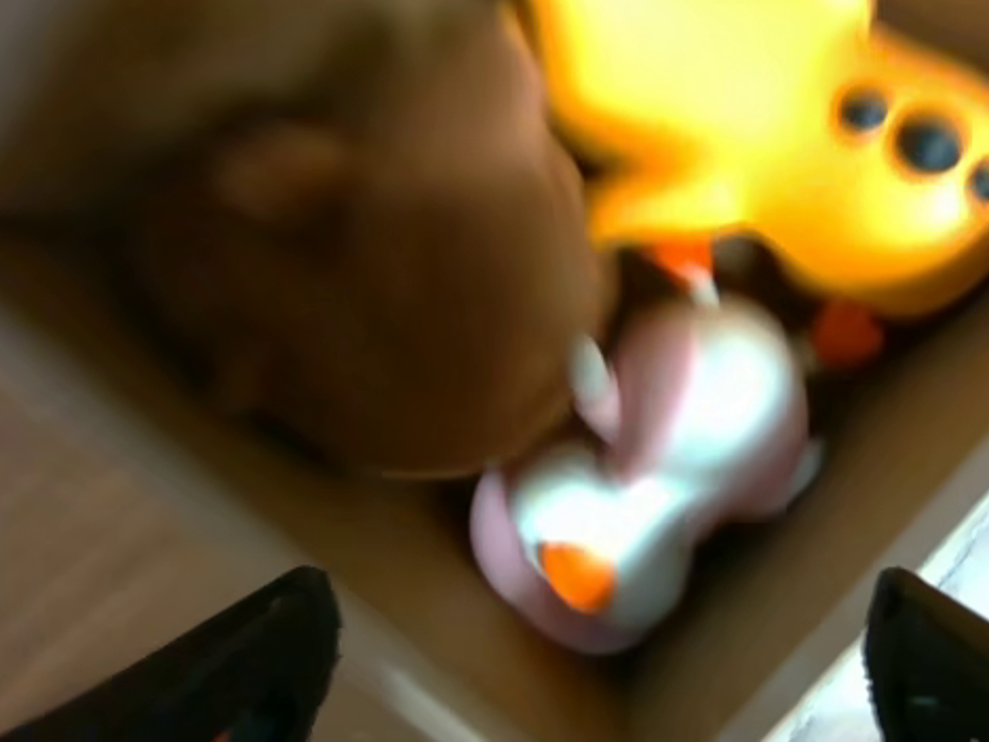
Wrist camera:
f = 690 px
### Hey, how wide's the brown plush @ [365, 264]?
4 inches

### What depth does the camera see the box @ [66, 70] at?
5 inches

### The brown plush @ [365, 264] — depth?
5 inches

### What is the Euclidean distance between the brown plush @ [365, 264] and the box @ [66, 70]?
3 inches

